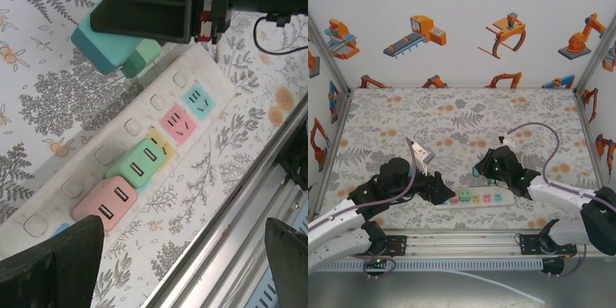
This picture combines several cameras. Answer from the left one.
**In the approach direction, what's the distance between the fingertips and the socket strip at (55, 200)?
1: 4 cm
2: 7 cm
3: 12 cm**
2: 7 cm

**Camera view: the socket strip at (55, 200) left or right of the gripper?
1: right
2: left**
2: left

